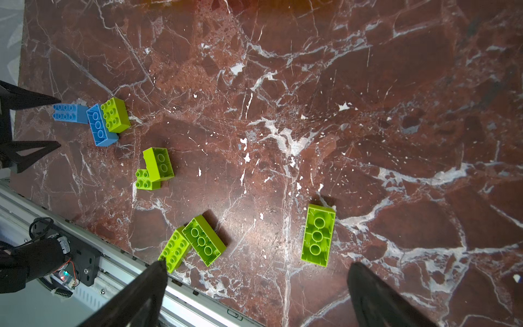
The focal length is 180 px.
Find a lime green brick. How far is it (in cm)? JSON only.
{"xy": [113, 108], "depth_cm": 32.0}
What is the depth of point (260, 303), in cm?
27.4
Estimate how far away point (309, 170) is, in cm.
24.7
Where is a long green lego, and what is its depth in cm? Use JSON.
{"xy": [155, 154], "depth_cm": 29.4}
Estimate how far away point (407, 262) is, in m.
0.218
